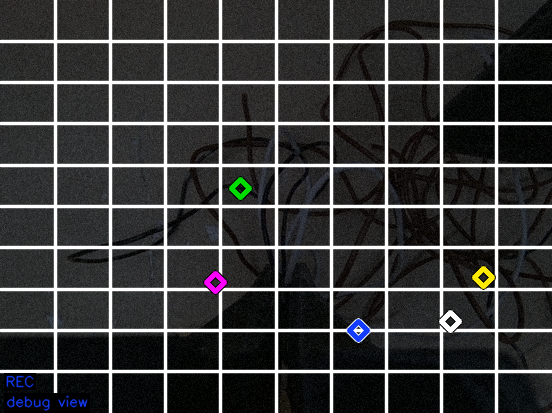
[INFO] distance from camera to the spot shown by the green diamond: 16 centimeters.
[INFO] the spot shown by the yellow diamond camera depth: 16 centimeters.
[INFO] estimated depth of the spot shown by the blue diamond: 15 centimeters.
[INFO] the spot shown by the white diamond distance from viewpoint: 16 centimeters.
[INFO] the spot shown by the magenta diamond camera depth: 15 centimeters.
